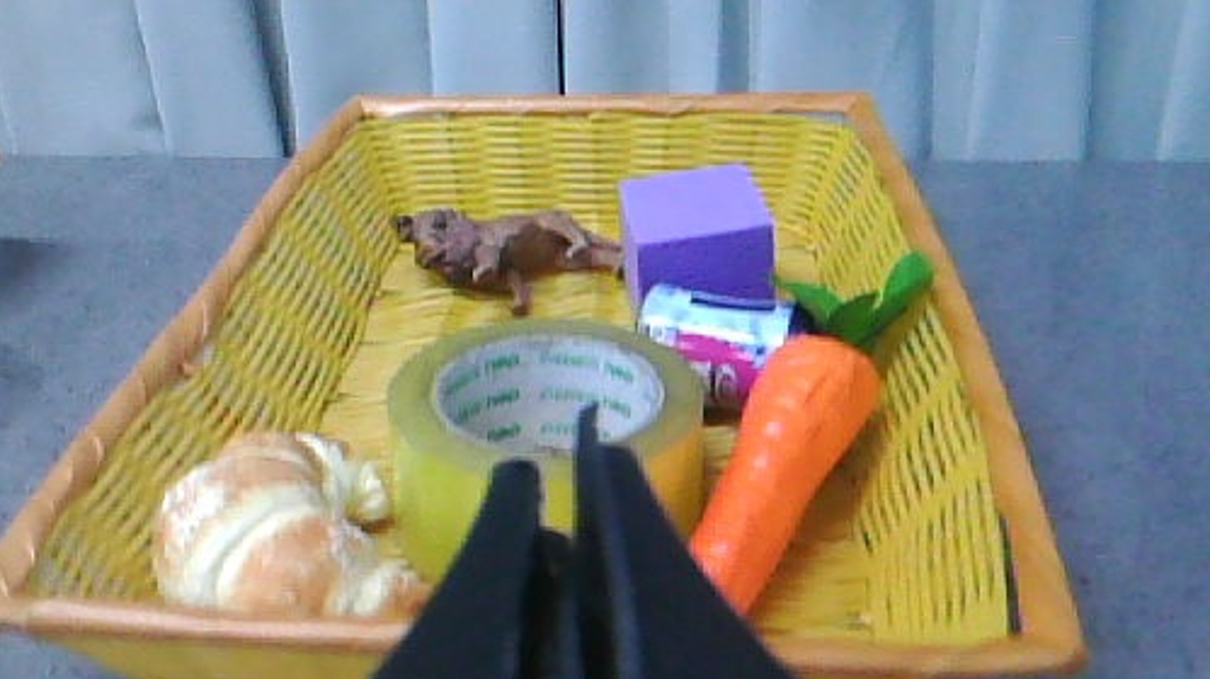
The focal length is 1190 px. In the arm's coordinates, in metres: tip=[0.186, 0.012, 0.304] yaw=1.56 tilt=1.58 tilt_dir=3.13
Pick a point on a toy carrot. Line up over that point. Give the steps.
Toy carrot: pixel (813, 394)
Going straight down, the gripper lands: below the picture
Offset right in the picture ≈ 0.077 m
Offset up in the picture ≈ 0.260 m
Picture right, in the arm's axes = (cos(yaw), sin(yaw)) = (cos(1.56), sin(1.56)) = (0.011, 1.000)
Picture up, in the arm's axes = (-sin(yaw), cos(yaw)) = (-1.000, 0.011)
Move = offset right × picture right + offset up × picture up = 0.077 × (0.011, 1.000) + 0.260 × (-1.000, 0.011) = (-0.259, 0.080) m
Target = tip + move = (0.186, 0.012) + (-0.259, 0.080) = (-0.073, 0.092) m
Distance to move = √((-0.259)² + 0.080²) = 0.271 m
Lined up already (within 0.02 m)? 0.271 ≥ 0.02, so no
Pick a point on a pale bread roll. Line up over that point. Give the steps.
Pale bread roll: pixel (258, 537)
Going straight down, the gripper lands: below the picture
Offset right in the picture ≈ -0.096 m
Offset up in the picture ≈ 0.197 m
Picture right, in the arm's axes = (cos(yaw), sin(yaw)) = (cos(1.56), sin(1.56)) = (0.011, 1.000)
Picture up, in the arm's axes = (-sin(yaw), cos(yaw)) = (-1.000, 0.011)
Move = offset right × picture right + offset up × picture up = -0.096 × (0.011, 1.000) + 0.197 × (-1.000, 0.011) = (-0.198, -0.094) m
Target = tip + move = (0.186, 0.012) + (-0.198, -0.094) = (-0.012, -0.082) m
Distance to move = √((-0.198)² + (-0.094)²) = 0.219 m
Lined up already (within 0.02 m)? 0.219 ≥ 0.02, so no
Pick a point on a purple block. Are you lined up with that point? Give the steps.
Purple block: pixel (694, 224)
Going straight down, the gripper lands: below the picture
Offset right in the picture ≈ 0.051 m
Offset up in the picture ≈ 0.381 m
Picture right, in the arm's axes = (cos(yaw), sin(yaw)) = (cos(1.56), sin(1.56)) = (0.011, 1.000)
Picture up, in the arm's axes = (-sin(yaw), cos(yaw)) = (-1.000, 0.011)
Move = offset right × picture right + offset up × picture up = 0.051 × (0.011, 1.000) + 0.381 × (-1.000, 0.011) = (-0.380, 0.055) m
Target = tip + move = (0.186, 0.012) + (-0.380, 0.055) = (-0.194, 0.067) m
Distance to move = √((-0.380)² + 0.055²) = 0.384 m
Lined up (within 0.02 m)? 0.384 ≥ 0.02, so no
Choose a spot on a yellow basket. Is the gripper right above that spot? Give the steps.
Yellow basket: pixel (922, 573)
Going straight down, the gripper lands: below the picture
Offset right in the picture ≈ 0.096 m
Offset up in the picture ≈ 0.197 m
Picture right, in the arm's axes = (cos(yaw), sin(yaw)) = (cos(1.56), sin(1.56)) = (0.011, 1.000)
Picture up, in the arm's axes = (-sin(yaw), cos(yaw)) = (-1.000, 0.011)
Move = offset right × picture right + offset up × picture up = 0.096 × (0.011, 1.000) + 0.197 × (-1.000, 0.011) = (-0.196, 0.098) m
Target = tip + move = (0.186, 0.012) + (-0.196, 0.098) = (-0.010, 0.110) m
Distance to move = √((-0.196)² + 0.098²) = 0.219 m
Lined up (within 0.02 m)? 0.219 ≥ 0.02, so no
